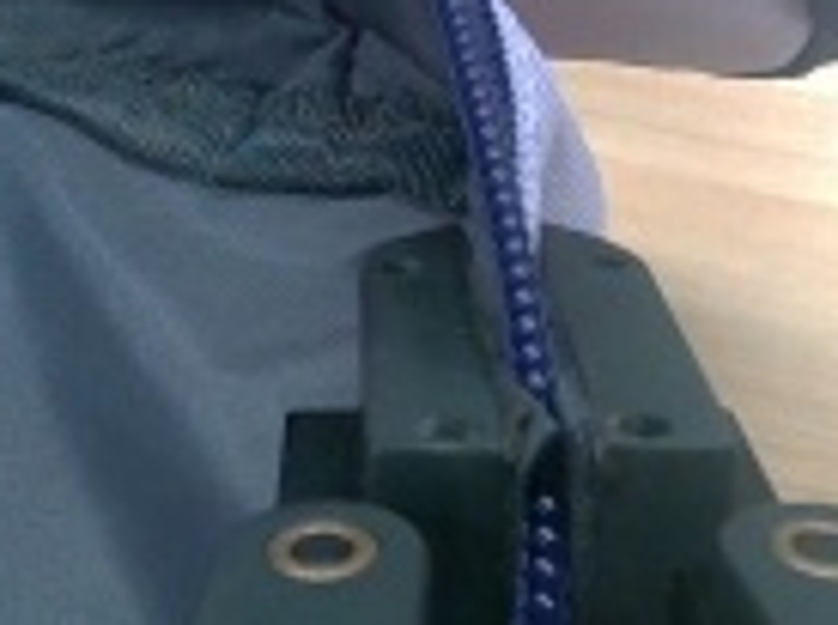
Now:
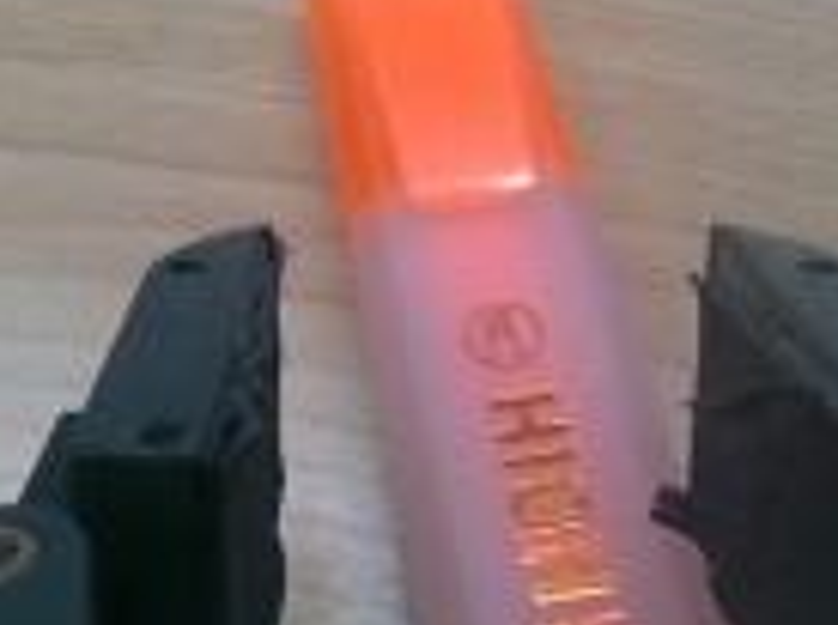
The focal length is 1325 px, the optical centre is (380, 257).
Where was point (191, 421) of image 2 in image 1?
on the gripper
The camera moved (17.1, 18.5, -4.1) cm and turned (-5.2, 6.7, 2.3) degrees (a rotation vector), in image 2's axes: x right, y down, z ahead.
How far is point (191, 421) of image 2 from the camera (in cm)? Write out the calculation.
Match in image 1: it moves with the camera, so can't triangulate
Depth ≈ 7.5 cm
